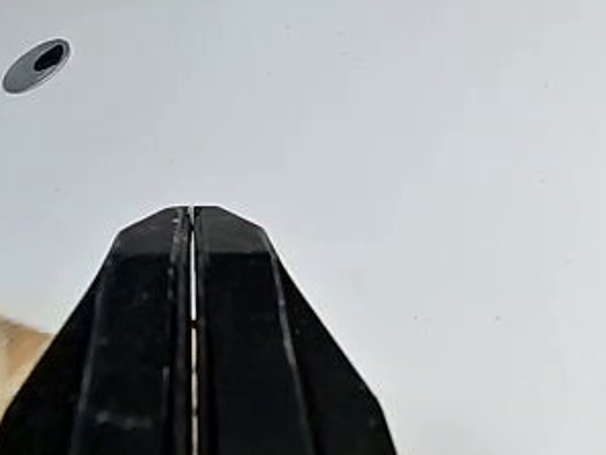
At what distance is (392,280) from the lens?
0.787 feet

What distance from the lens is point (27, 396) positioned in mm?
61

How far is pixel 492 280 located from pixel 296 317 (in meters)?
0.171

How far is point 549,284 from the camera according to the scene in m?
0.224

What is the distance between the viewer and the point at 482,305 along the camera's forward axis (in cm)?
22.4

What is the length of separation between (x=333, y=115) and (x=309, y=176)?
0.137ft

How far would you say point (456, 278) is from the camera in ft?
0.767

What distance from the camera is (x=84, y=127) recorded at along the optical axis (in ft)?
1.236

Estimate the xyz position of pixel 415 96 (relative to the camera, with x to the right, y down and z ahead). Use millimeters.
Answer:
(51, -62, 305)

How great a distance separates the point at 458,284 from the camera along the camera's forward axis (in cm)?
23.2

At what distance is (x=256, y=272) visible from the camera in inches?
2.95

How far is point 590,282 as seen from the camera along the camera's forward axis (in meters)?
0.221

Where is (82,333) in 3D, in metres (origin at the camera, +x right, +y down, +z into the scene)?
(-0.024, 0.012, 0.065)

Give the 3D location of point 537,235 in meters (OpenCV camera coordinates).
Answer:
(0.080, 0.003, 0.237)
